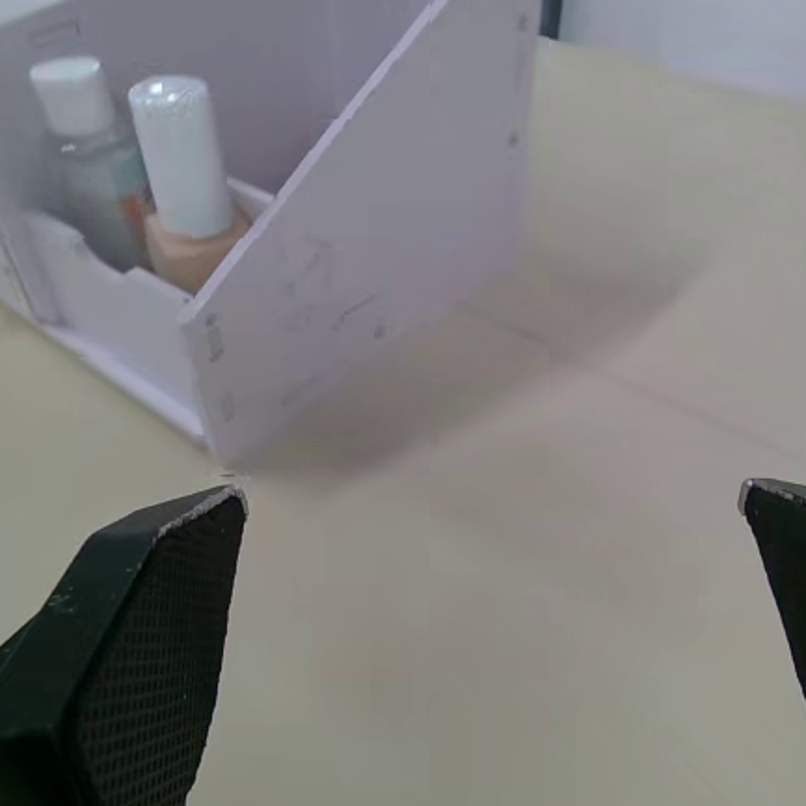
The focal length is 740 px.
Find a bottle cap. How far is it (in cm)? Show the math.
Pixel: (172, 107)
Edge pixels: (146, 165), (219, 147)
Size in the image = √((219 − 146)² + (165 − 147)²) = 75 px
Physical size ≈ 2.3 cm
Distance from the camera = focal length × physical size / size in the image = 740 × 2.3 / 75 = 22.7 cm
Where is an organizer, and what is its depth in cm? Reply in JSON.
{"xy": [375, 116], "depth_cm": 24.1}
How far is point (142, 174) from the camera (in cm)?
26.7
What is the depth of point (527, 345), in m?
0.328
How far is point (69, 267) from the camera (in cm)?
27.0
